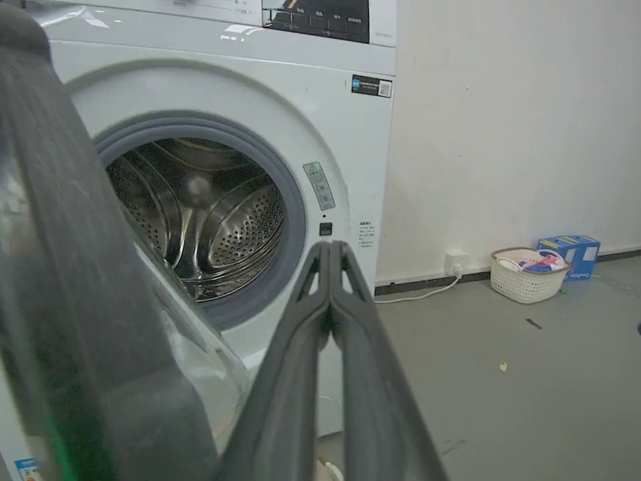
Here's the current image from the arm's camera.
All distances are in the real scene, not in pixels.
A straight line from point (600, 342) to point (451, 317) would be 0.50 m long.
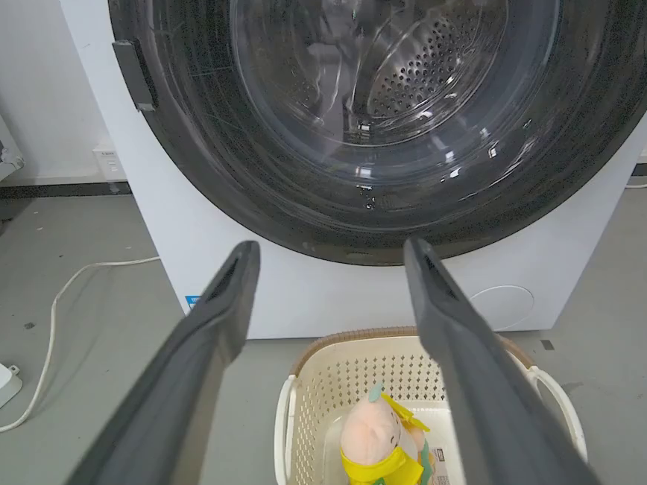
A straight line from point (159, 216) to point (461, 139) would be 0.38 m long.
